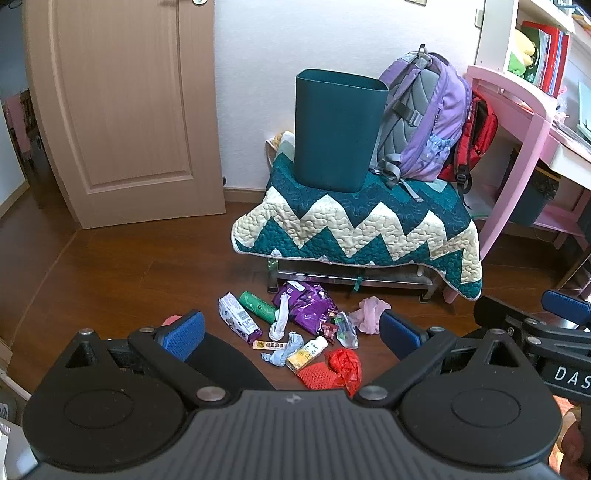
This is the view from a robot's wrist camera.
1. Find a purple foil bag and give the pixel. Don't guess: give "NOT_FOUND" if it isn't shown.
(310,306)
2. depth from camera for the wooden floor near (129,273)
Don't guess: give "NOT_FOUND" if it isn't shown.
95.6 cm
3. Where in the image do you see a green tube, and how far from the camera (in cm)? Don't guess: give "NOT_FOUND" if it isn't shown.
(258,306), 86.0 cm
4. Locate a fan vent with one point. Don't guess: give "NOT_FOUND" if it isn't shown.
NOT_FOUND
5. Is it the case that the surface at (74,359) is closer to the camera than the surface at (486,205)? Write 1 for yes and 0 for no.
1
